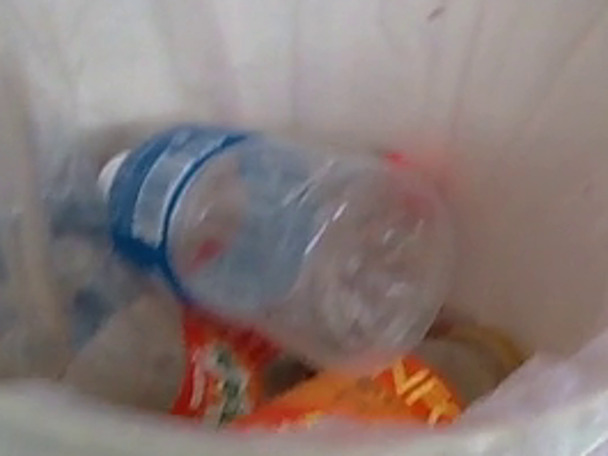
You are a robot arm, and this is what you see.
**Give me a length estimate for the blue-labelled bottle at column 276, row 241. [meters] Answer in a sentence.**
Tip to tip, the blue-labelled bottle at column 276, row 241 measures about 0.122 m.

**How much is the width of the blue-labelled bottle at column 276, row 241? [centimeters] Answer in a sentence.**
The real-world width of the blue-labelled bottle at column 276, row 241 is close to 6.2 cm.

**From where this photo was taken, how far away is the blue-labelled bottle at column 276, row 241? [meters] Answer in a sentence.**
The blue-labelled bottle at column 276, row 241 appears at a camera distance of 0.287 m.

